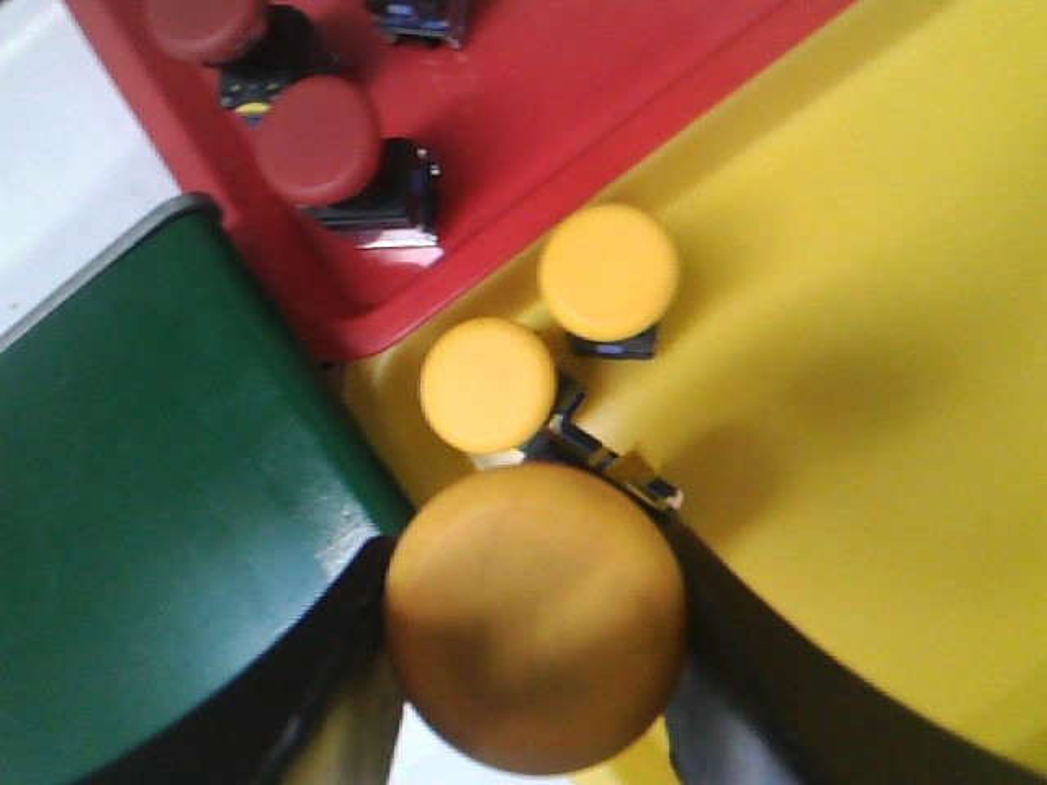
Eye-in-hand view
Q: Figure out whether the red button @ (318, 146) or the yellow tray @ (841, 401) is nearer the camera.
A: The red button.
Q: Give me the width of the red button @ (318, 146), please.
A: Roughly 3.6 centimetres.
Q: Camera distance of the red tray @ (561, 90)?
A: Roughly 30.2 centimetres.
